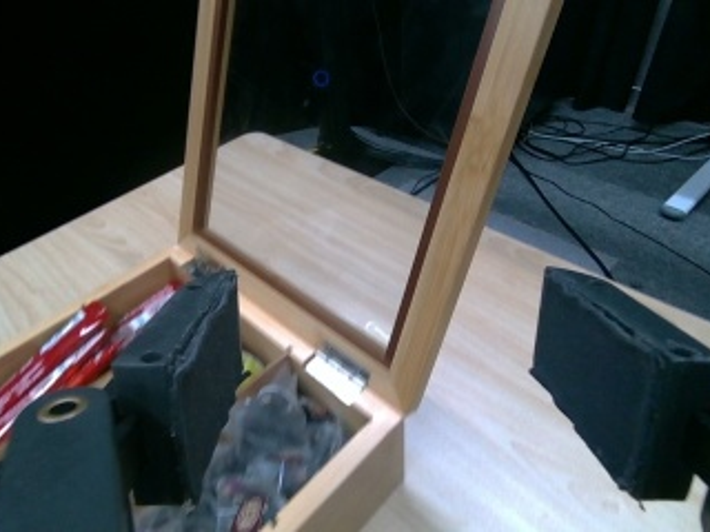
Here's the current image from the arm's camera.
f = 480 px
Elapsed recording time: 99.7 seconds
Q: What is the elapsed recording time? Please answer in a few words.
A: 99.7 seconds
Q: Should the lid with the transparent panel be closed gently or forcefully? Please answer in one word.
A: Gently
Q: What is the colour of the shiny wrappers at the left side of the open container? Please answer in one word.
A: Red
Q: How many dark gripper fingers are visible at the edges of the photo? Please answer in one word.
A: Two
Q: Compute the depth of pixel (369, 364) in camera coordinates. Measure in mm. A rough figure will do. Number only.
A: 264
